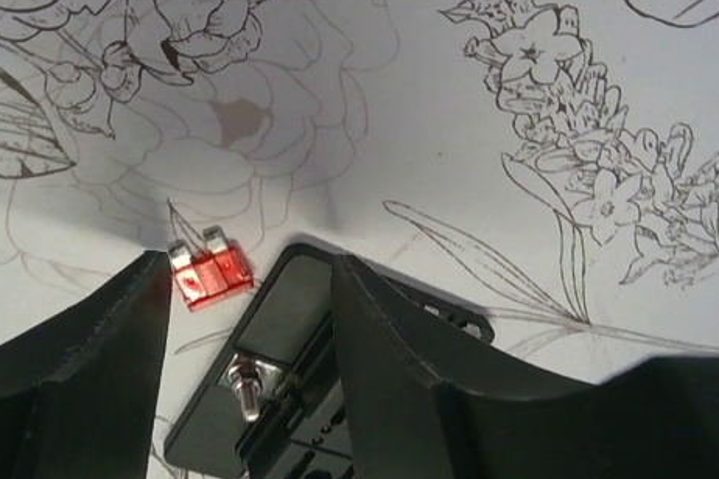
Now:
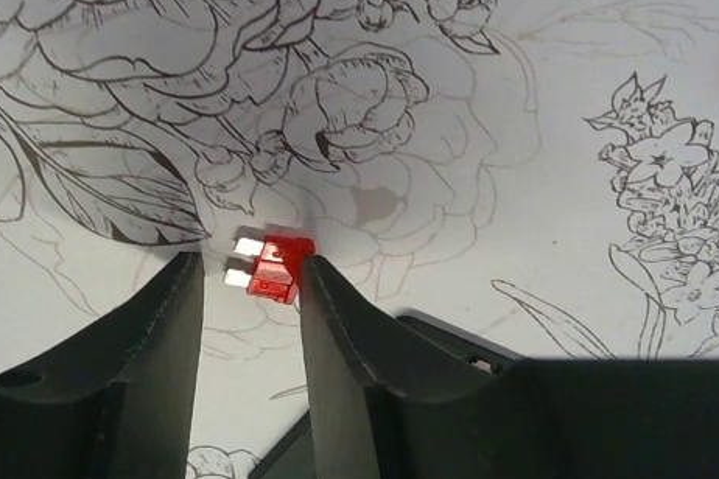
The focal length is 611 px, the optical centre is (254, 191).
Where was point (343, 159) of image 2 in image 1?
[195, 70]
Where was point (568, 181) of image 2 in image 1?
[438, 82]
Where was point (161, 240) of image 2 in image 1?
[24, 171]
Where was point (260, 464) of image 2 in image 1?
[173, 428]
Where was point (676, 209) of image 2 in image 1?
[562, 109]
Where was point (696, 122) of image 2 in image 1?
[558, 8]
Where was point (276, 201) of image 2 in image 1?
[135, 121]
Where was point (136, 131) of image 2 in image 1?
out of view
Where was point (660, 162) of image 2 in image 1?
[532, 56]
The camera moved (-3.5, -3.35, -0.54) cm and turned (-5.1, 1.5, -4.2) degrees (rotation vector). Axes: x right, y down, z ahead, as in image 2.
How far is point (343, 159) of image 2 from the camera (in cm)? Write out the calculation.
In image 1: (195, 70)
Lens distortion: small
With the camera's turn undone = (195, 70) rotated by (5.1, -1.5, 4.2) degrees = (189, 7)
Shift in x = 189 - 343 = -154 px
Pixels from centre = 189 - 254 = -65 px
Depth = (focal length · move right - pixels from centre · move ahead) / shift = (611 · (-3.5) - (-65) · (-0.54)) / (-154) = (-2138.5 - 35.1) / (-154) = -2173.6 / (-154) = 14.1 cm
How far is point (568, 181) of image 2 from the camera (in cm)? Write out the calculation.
In image 1: (438, 82)
Lens distortion: small
With the camera's turn undone = (438, 82) rotated by (5.1, -1.5, 4.2) degrees = (434, 39)
Shift in y = 39 - 181 = -142 px
Pixels from centre = 39 - 191 = -152 px
Depth = (focal length · move down - pixels from centre · move ahead) / shift = (611 · (-3.35) - (-152) · (-0.54)) / (-142) = (-2046.85 - 82.08) / (-142) = -2128.93 / (-142) = 15.0 cm
